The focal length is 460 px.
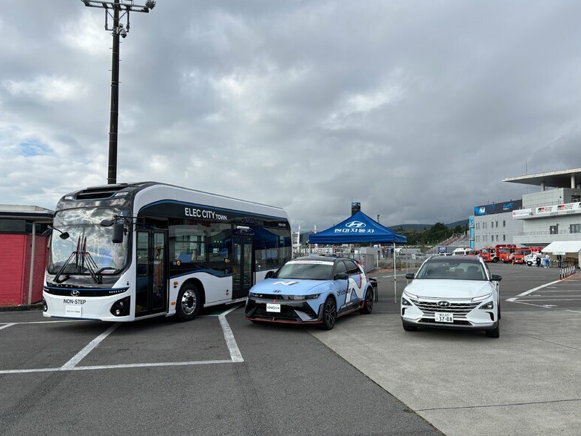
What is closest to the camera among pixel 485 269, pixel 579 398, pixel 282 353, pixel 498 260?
pixel 579 398

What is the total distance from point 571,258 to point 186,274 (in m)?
62.1

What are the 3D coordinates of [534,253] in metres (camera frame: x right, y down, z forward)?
(28.82, 4.23, 54.79)

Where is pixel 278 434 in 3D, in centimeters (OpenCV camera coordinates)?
(-11, 198, 424)

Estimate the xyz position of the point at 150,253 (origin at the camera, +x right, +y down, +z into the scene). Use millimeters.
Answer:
(-2927, 746, 9633)

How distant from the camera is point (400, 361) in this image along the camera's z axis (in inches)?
276

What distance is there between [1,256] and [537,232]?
8145 cm

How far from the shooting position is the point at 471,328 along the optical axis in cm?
828

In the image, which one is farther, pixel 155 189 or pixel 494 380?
pixel 155 189

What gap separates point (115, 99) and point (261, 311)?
8107 millimetres

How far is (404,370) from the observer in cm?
650

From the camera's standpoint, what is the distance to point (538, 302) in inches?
618

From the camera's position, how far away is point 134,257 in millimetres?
9148

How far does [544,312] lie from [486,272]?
175 inches

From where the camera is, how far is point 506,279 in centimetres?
2799

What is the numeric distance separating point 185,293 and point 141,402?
564 centimetres

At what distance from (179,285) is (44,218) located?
5.56 metres

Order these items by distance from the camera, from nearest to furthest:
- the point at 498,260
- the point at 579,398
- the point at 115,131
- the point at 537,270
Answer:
the point at 579,398 → the point at 115,131 → the point at 537,270 → the point at 498,260

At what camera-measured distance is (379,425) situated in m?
4.46

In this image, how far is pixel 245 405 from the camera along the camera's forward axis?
5.04 meters

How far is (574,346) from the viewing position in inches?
319

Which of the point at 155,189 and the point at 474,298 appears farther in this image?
the point at 155,189

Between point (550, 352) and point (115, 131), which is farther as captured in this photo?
point (115, 131)
